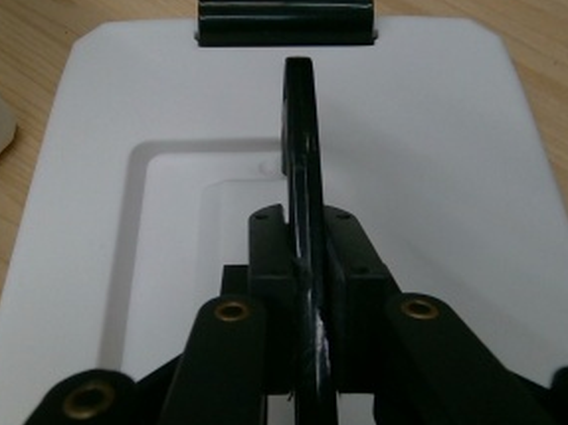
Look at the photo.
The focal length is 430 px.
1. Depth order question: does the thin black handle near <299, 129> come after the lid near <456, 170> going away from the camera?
no
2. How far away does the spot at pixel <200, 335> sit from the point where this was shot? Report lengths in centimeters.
6.4 cm
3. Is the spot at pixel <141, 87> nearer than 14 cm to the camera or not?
no
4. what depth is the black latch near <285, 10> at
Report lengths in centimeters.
18.4 cm
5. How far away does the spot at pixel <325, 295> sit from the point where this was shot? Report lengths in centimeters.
8.4 cm
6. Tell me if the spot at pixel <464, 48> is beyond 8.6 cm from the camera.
yes
